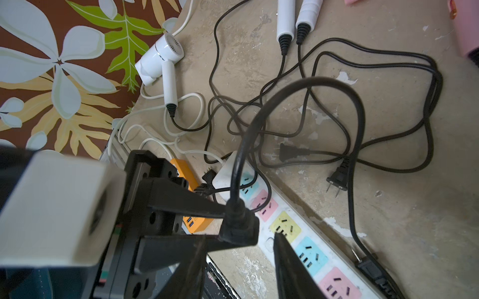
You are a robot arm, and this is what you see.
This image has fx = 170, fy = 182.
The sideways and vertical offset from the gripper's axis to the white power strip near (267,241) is 4.2 cm to the right and 13.8 cm down.
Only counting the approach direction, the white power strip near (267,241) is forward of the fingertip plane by 10.4 cm.
